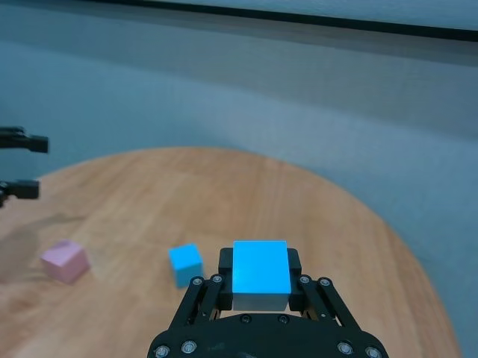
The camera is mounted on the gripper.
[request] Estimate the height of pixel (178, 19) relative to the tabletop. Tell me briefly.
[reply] It's 22.3 centimeters up.
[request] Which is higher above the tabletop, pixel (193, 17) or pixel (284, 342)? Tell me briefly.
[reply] It's pixel (193, 17).
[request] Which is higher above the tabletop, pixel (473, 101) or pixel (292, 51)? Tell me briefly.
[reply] Pixel (292, 51) is higher.
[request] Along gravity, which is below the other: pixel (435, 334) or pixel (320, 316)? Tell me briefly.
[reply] Pixel (435, 334) is lower.
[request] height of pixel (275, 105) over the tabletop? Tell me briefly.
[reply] It's 10.3 centimeters up.
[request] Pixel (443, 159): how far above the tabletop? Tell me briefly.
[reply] Its height is 7.7 centimeters.
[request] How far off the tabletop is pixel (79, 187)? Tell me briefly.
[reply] Its height is 0.0 centimeters.
